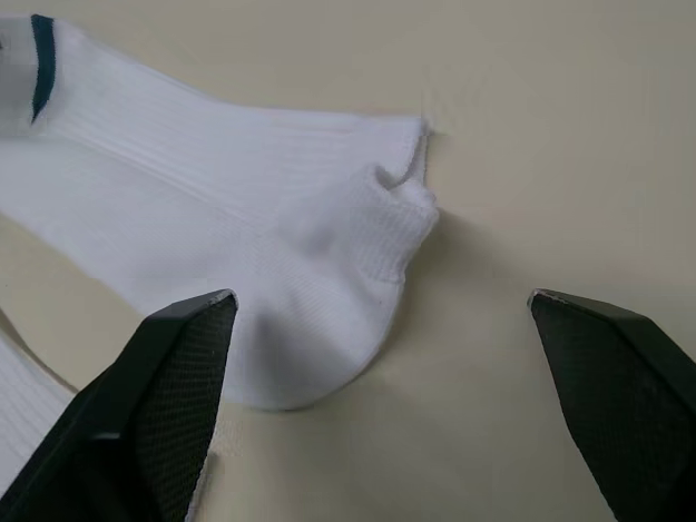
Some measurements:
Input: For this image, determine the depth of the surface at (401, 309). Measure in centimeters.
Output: 11.3 cm
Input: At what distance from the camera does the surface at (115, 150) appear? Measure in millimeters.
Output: 166 mm
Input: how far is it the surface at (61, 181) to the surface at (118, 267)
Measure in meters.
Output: 0.053 m
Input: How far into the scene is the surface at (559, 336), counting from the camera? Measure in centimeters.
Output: 8.8 cm
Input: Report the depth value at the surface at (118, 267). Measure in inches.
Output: 5.6 in
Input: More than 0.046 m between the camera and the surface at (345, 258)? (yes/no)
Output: yes
